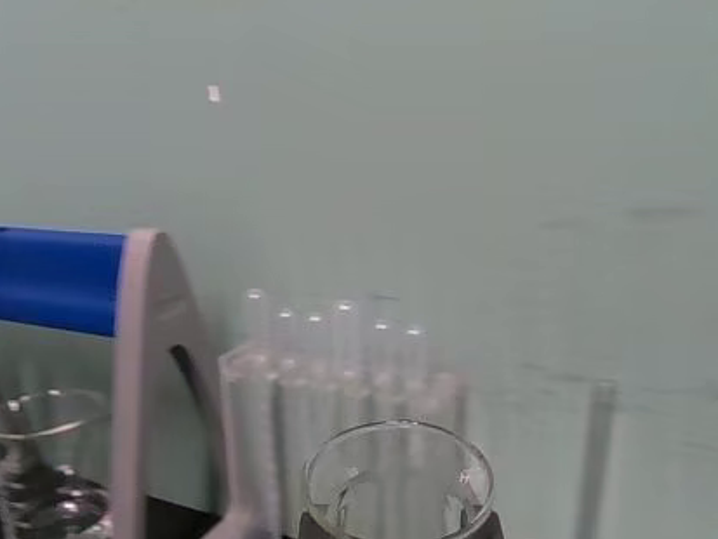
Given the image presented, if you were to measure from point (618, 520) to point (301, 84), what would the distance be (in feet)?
1.161

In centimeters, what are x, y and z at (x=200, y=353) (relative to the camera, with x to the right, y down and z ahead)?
(-11.4, 6.1, 49.2)

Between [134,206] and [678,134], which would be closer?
[678,134]

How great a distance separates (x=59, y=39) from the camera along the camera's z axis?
556mm

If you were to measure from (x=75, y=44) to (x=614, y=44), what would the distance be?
404mm

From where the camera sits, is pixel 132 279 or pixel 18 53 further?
pixel 18 53

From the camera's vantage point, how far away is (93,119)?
0.559 meters

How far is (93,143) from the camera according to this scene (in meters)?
0.565

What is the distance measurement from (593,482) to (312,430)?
0.688 feet

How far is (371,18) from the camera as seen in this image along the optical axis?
43.4 centimetres

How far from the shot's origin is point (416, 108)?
433mm

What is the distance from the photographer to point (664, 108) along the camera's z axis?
368 millimetres

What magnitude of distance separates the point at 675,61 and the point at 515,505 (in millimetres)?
295

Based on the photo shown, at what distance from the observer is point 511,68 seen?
0.401 metres

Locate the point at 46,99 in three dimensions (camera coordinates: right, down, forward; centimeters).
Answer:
(-25.9, -14.0, 57.8)

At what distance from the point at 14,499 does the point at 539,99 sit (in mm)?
479

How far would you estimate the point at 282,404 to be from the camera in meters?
0.517

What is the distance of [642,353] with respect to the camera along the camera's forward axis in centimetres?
40.1

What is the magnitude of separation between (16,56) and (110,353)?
0.864ft

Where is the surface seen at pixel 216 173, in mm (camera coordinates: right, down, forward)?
(-106, -71, 516)

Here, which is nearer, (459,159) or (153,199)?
(459,159)
